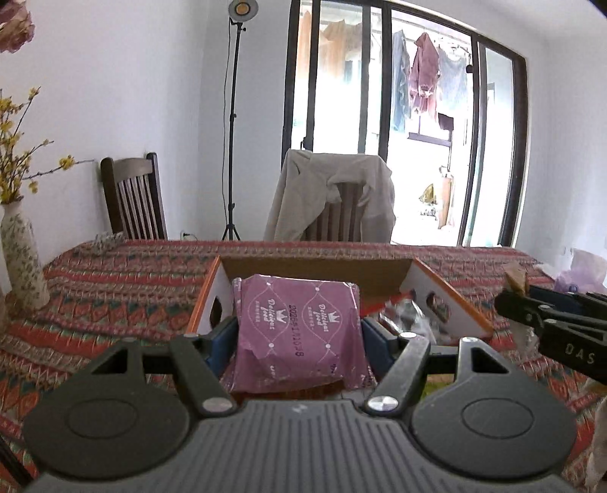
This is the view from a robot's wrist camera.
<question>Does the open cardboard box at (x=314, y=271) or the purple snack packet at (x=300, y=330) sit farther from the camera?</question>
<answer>My answer is the open cardboard box.</answer>
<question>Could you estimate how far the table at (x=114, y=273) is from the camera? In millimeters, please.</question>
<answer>Roughly 480 mm.</answer>
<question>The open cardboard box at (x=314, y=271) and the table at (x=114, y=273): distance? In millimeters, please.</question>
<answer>Roughly 397 mm.</answer>
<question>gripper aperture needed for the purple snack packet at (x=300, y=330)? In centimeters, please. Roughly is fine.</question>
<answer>6 cm</answer>
